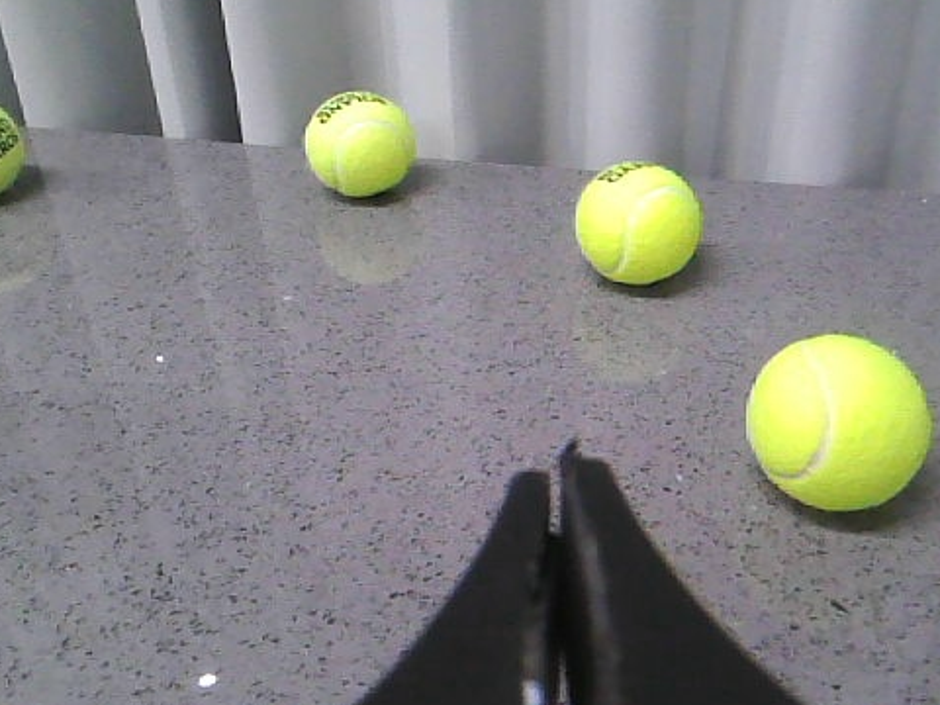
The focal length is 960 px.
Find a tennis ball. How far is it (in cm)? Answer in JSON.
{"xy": [839, 422], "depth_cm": 34.2}
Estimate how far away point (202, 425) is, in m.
0.420
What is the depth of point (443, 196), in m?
0.636
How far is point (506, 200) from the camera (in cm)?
63.0
